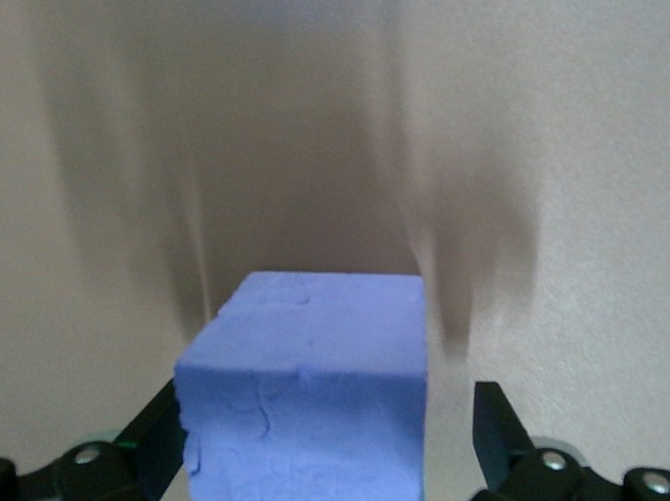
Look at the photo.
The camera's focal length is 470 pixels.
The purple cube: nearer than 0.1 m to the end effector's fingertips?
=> Yes
